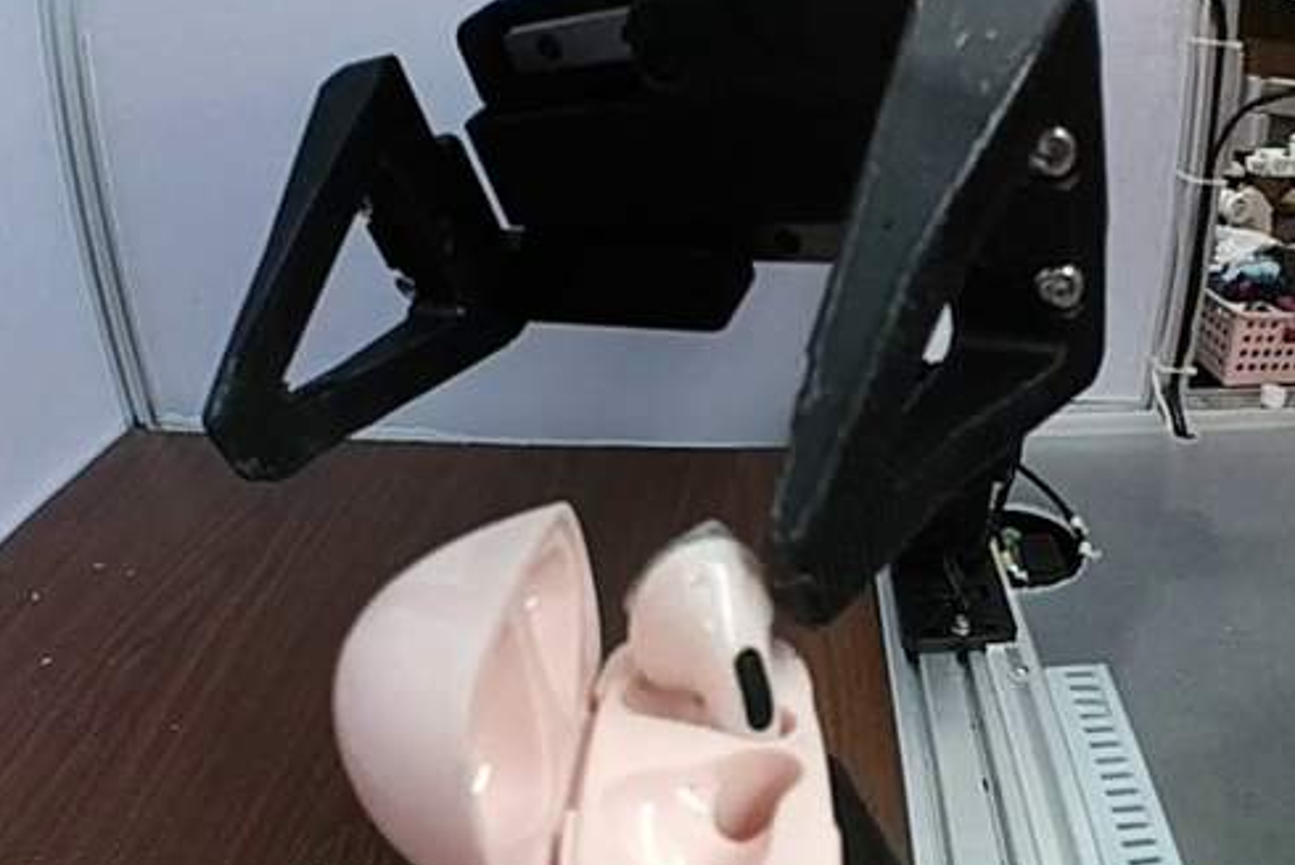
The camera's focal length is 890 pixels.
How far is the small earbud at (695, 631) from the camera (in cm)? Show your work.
True span ~ 1.3 cm
Opposite edges: (631, 635), (771, 627)
Apparent span = sqrt((771 - 631)**2 + (635 - 627)**2) = 140 px
Distance from the camera = focal length * true span / apparent span = 890 * 1.3 / 140 = 8.3 cm
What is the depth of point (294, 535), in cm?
61.1
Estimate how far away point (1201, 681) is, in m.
0.430
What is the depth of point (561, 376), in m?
0.762
